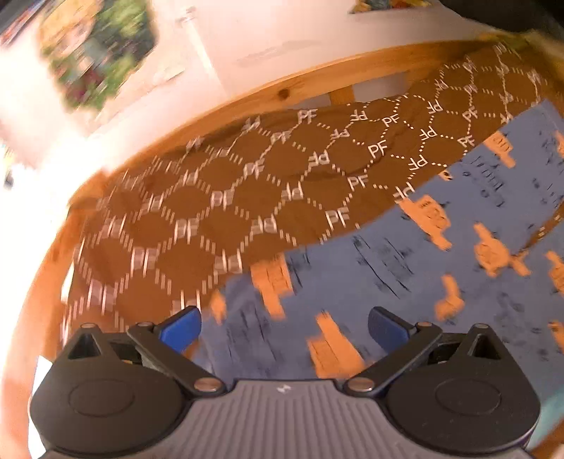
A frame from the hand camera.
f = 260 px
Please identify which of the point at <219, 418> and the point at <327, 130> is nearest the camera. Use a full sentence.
Of the point at <219, 418> and the point at <327, 130>, the lower depth value goes to the point at <219, 418>.
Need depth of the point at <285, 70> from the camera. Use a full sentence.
The distance between the lens and the point at <285, 70> is 43.8 centimetres.
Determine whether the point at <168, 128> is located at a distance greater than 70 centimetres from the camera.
no
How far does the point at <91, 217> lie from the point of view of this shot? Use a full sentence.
As far as I can tell, the point at <91, 217> is 28.8 centimetres from the camera.
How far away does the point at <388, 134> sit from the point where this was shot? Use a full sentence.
The point at <388, 134> lies at roughly 39.1 centimetres from the camera.
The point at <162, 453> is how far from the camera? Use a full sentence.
The distance between the camera and the point at <162, 453> comes out to 3.4 centimetres.
